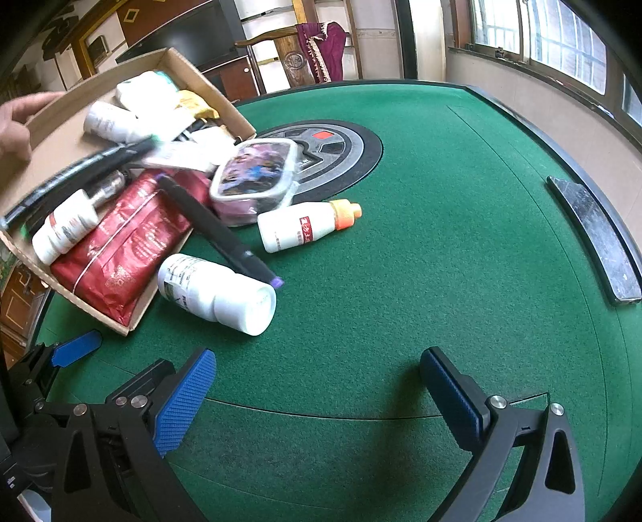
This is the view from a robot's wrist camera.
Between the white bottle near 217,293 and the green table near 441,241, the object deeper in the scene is the green table.
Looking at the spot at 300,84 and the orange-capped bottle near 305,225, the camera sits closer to the orange-capped bottle near 305,225.
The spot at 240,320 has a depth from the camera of 5.0 in.
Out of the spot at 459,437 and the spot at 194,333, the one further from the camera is the spot at 194,333.
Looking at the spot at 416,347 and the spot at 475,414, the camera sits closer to the spot at 475,414.
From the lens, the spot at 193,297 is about 5.2 in away.
